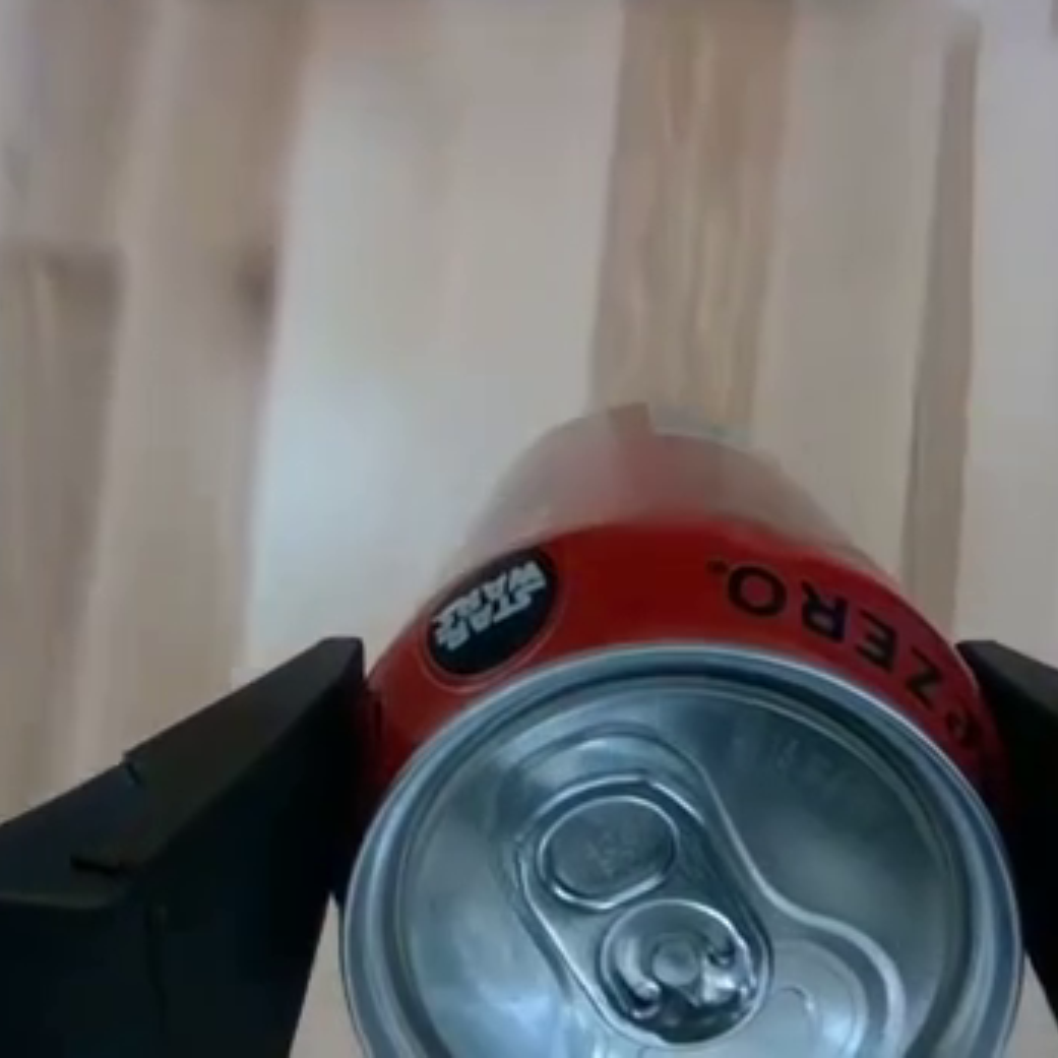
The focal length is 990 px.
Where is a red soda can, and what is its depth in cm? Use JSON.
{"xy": [681, 663], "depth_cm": 7.6}
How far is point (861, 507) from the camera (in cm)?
27.2
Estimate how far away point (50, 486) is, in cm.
27.4
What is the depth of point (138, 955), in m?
0.060
